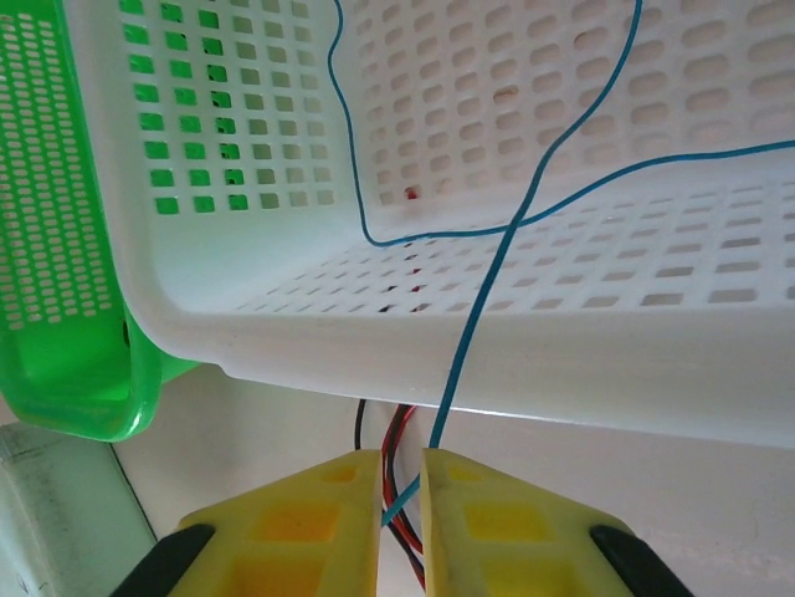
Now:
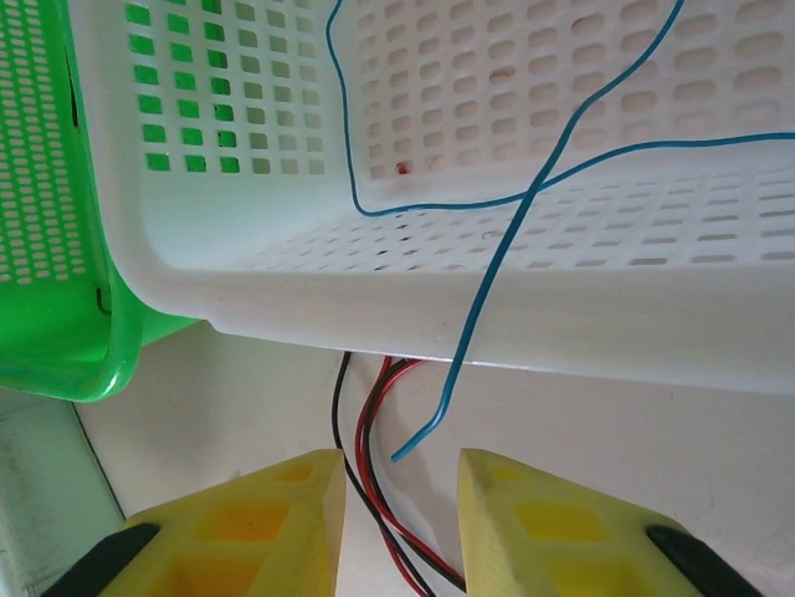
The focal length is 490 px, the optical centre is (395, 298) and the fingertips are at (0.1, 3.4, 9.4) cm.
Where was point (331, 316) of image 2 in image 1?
[334, 362]
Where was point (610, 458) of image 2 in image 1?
[640, 485]
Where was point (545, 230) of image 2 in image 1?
[556, 260]
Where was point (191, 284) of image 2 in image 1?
[201, 328]
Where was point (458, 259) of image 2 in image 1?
[465, 296]
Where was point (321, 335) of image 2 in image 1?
[325, 380]
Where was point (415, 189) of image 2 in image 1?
[425, 214]
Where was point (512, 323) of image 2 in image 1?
[509, 370]
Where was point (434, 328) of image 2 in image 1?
[437, 375]
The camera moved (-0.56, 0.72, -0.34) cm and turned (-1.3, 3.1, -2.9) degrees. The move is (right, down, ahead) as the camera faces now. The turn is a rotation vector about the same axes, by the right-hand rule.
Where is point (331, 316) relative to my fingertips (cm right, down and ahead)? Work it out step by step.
Same point in image 1: (334, 362)
Lens distortion: small
Corrected for the turn = (334, 362) rotated by (1.3, -3.1, 2.9) degrees = (304, 347)
Disparity in y = 347 - 316 = 31 px
Pixels from centre = 347 - 298 = 49 px
Depth = (focal length * move down - pixels from centre * move ahead) / disparity = (490 * 0.72 - 49 * (-0.34)) / 31 = (352.8 - (-16.66)) / 31 = 369.46 / 31 = 11.9 cm
Right of the camera = (x - centre x) * depth / focal length = (331 - 395) * 11.9 / 490 = -1.6 cm
Down from the camera = (y - centre y) * depth / focal length = (316 - 298) * 11.9 / 490 = 0.4 cm
Offset = (right, down, depth) - fingertips = (-1.6, 0.4, 11.9) - (0.1, 3.4, 9.4) = (-1.7, -3.0, 2.5) cm
Between the fingers? no
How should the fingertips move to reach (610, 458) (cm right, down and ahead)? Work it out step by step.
Same point in image 1: (640, 485)
Lens distortion: small
Corrected for the turn = (640, 485) rotated by (1.3, -3.1, 2.9) degrees = (597, 479)
Disparity in y = 479 - 458 = 21 px
Pixels from centre = 479 - 298 = 181 px
Depth = (focal length * move down - pixels from centre * move ahead) / disparity = (490 * 0.72 - 181 * (-0.34)) / 21 = (352.8 - (-61.54)) / 21 = 414.34 / 21 = 19.7 cm
Right of the camera ~ 8.8 cm
Down from the camera ~ 6.5 cm
Offset = (right, down, depth) - fingertips = (8.8, 6.5, 19.7) - (0.1, 3.4, 9.4) = (8.7, 3.1, 10.3) cm
Between the fingers? no
